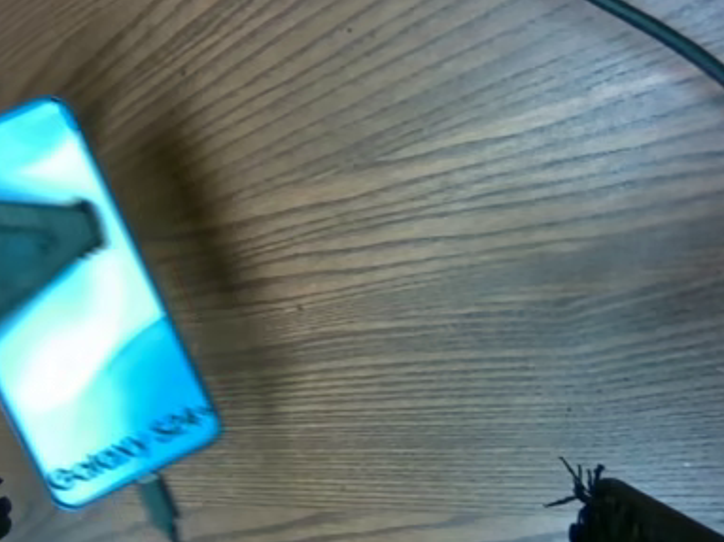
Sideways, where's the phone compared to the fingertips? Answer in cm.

left: 8.1 cm

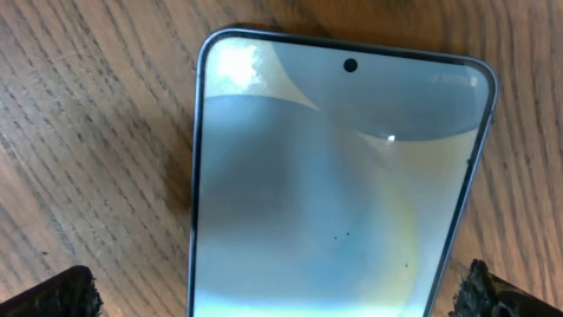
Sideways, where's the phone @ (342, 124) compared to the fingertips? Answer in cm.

right: 1.7 cm

